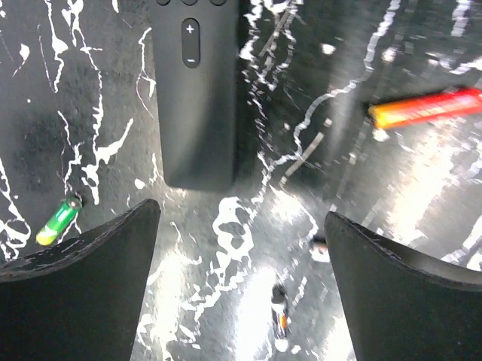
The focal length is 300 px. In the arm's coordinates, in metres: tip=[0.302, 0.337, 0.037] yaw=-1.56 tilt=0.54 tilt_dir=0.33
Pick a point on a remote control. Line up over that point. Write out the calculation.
Remote control: pixel (197, 91)
Spot straight below the gripper: (248, 202)
Offset right in the image: about -0.021 m
Offset up in the image: about 0.063 m
Image right, in the arm's axes = (cos(yaw), sin(yaw)) = (cos(-1.56), sin(-1.56)) = (0.011, -1.000)
Image up, in the arm's axes = (-sin(yaw), cos(yaw)) = (1.000, 0.011)
Move = offset right * image right + offset up * image up = -0.021 * (0.011, -1.000) + 0.063 * (1.000, 0.011) = (0.063, 0.022) m
Goal = tip + move = (0.302, 0.337) + (0.063, 0.022) = (0.365, 0.359) m
Length of the move = sqrt(0.063^2 + 0.022^2) = 0.067 m
Lined up before the move (within 0.02 m)? 0.067 >= 0.02, so no
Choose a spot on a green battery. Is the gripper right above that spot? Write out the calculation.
Green battery: pixel (59, 223)
Spot straight below the gripper: (248, 202)
Offset right in the image: about -0.121 m
Offset up in the image: about -0.019 m
Image right, in the arm's axes = (cos(yaw), sin(yaw)) = (cos(-1.56), sin(-1.56)) = (0.011, -1.000)
Image up, in the arm's axes = (-sin(yaw), cos(yaw)) = (1.000, 0.011)
Move = offset right * image right + offset up * image up = -0.121 * (0.011, -1.000) + (-0.019) * (1.000, 0.011) = (-0.020, 0.121) m
Goal = tip + move = (0.302, 0.337) + (-0.020, 0.121) = (0.282, 0.458) m
Length of the move = sqrt((-0.020)^2 + 0.121^2) = 0.123 m
Lined up (within 0.02 m)? 0.123 >= 0.02, so no
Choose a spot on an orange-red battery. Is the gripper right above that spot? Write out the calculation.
Orange-red battery: pixel (426, 108)
Spot straight below the gripper: (248, 202)
Offset right in the image: about 0.081 m
Offset up in the image: about 0.056 m
Image right, in the arm's axes = (cos(yaw), sin(yaw)) = (cos(-1.56), sin(-1.56)) = (0.011, -1.000)
Image up, in the arm's axes = (-sin(yaw), cos(yaw)) = (1.000, 0.011)
Move = offset right * image right + offset up * image up = 0.081 * (0.011, -1.000) + 0.056 * (1.000, 0.011) = (0.057, -0.080) m
Goal = tip + move = (0.302, 0.337) + (0.057, -0.080) = (0.359, 0.257) m
Length of the move = sqrt(0.057^2 + (-0.080)^2) = 0.098 m
Lined up (within 0.02 m)? 0.098 >= 0.02, so no
